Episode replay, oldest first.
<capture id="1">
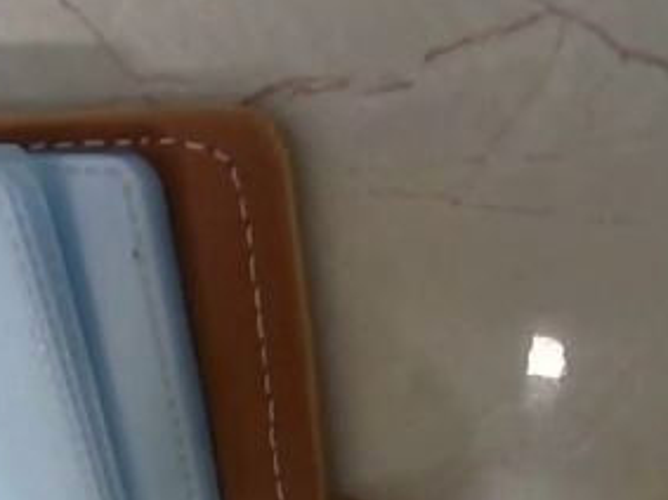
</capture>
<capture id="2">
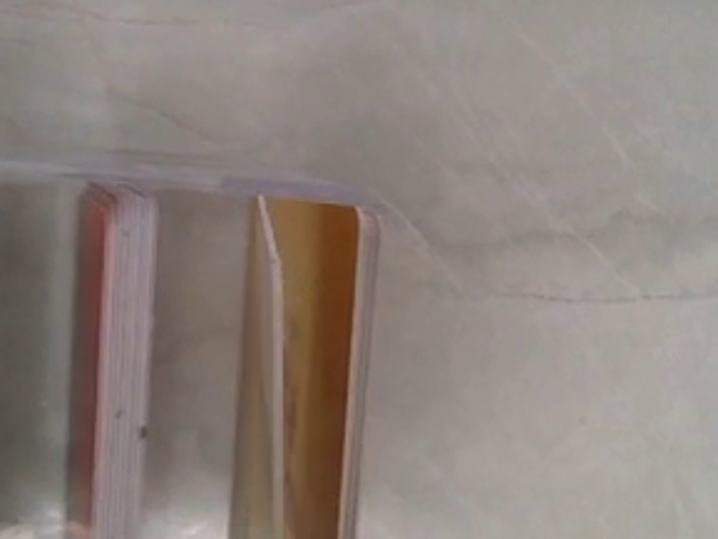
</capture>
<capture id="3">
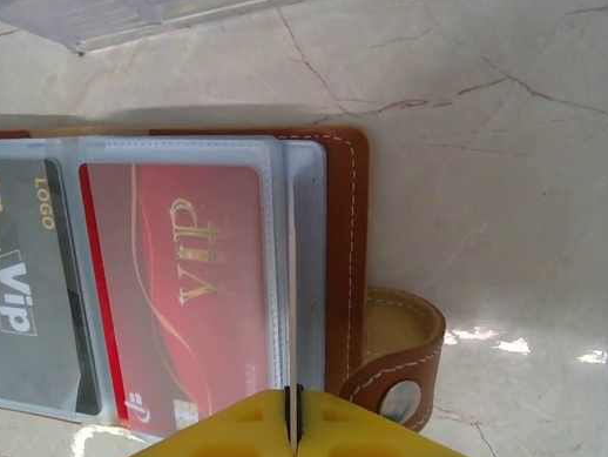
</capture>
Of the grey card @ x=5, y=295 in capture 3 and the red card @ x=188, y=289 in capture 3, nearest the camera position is the red card.
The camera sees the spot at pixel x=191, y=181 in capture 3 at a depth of 11.3 centimetres.
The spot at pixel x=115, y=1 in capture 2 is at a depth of 20.9 centimetres.
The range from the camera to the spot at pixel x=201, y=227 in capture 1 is 8.1 centimetres.
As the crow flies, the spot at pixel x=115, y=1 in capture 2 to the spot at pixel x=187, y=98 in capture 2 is 2.6 centimetres.
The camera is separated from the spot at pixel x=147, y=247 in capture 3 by 12.2 centimetres.
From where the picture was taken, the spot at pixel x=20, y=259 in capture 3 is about 13.9 centimetres away.
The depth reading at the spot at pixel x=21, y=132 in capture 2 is 21.2 centimetres.
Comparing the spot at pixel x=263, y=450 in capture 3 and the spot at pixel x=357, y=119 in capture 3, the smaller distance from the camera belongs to the spot at pixel x=263, y=450 in capture 3.
